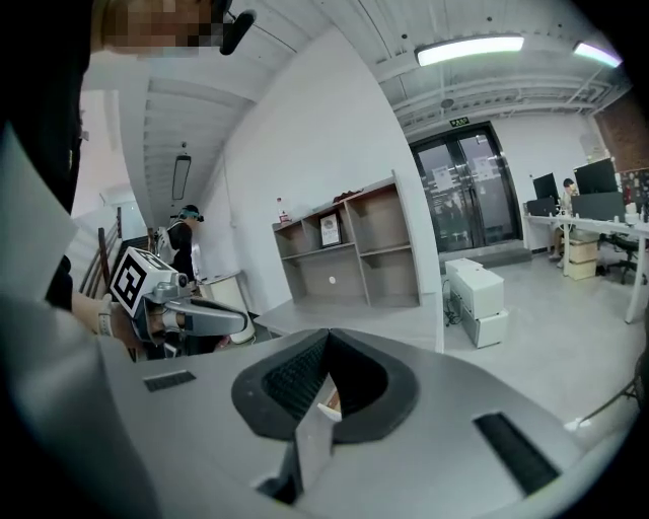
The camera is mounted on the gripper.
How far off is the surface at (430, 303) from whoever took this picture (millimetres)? 613 millimetres
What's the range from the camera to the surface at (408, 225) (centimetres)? 59.7 centimetres
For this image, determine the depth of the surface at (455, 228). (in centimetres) 260.3 centimetres
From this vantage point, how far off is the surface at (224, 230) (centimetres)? 209.8 centimetres
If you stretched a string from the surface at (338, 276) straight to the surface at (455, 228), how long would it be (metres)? 3.101 metres
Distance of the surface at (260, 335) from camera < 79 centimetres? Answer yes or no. no
